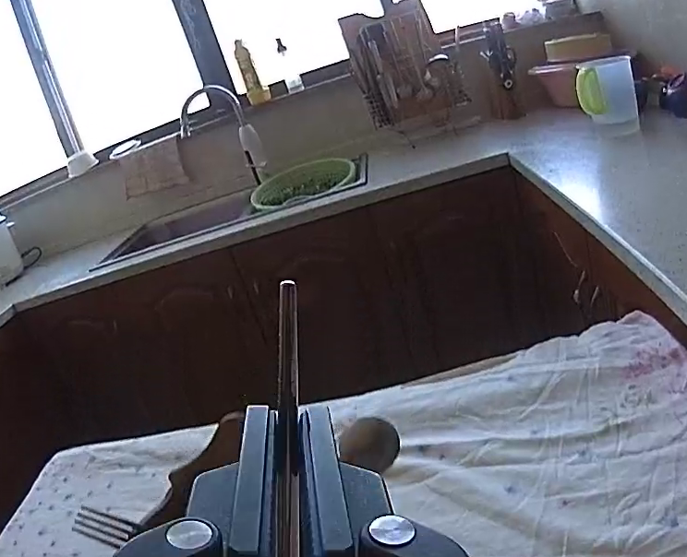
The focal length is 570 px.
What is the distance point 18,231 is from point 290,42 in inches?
50.57

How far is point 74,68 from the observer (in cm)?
193.4

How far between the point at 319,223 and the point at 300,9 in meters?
0.94

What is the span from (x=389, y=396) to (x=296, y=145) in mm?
1320

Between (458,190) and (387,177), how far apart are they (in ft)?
0.59

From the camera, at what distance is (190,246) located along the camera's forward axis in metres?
1.38

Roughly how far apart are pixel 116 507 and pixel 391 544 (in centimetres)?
58.6

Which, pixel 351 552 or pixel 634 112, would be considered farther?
pixel 634 112

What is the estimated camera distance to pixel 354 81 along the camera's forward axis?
1.74m

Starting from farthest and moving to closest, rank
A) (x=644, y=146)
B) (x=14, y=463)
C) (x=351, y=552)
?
1. (x=14, y=463)
2. (x=644, y=146)
3. (x=351, y=552)

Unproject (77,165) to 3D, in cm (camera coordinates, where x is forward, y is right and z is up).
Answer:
(192.6, -98.3, 42.5)

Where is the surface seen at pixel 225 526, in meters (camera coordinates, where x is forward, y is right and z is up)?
(0.082, -0.018, -0.039)

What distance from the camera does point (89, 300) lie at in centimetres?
144.9

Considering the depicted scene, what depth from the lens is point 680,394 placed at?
17.98 inches

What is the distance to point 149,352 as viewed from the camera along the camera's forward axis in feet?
4.92

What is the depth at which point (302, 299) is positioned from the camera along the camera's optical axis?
1.42 m

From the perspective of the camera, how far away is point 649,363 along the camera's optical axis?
1.671ft

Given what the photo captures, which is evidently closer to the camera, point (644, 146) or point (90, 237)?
point (644, 146)

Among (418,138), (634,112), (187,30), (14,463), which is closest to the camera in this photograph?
(634,112)

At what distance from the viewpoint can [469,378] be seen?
23.39 inches

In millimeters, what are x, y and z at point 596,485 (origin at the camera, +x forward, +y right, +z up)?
(405, 207, -164)

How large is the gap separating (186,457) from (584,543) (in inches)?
17.25

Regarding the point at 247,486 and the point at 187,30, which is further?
the point at 187,30
